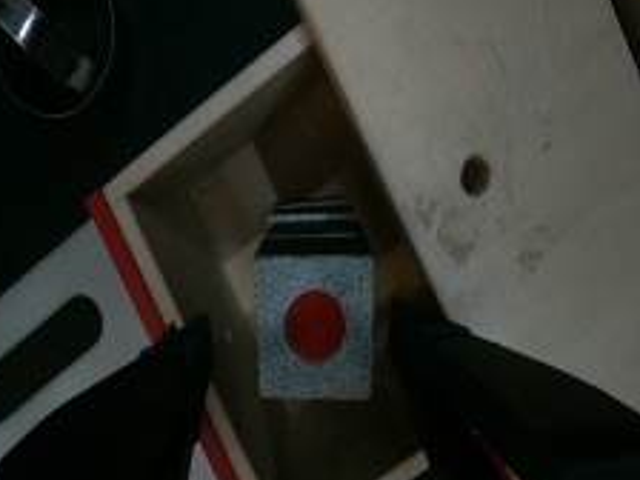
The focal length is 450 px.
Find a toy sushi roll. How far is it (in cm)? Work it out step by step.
Pixel: (315, 318)
Endpoints: (258, 298), (372, 298)
Span in the image = 372 - 258 = 114 px
Physical span: about 3.4 cm
Distance = focal length * physical span / span in the image = 450 * 3.4 / 114 = 13.4 cm
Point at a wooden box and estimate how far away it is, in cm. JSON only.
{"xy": [312, 155], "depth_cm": 25.3}
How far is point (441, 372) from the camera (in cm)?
10.9
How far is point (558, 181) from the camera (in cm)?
14.0
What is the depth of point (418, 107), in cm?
13.9
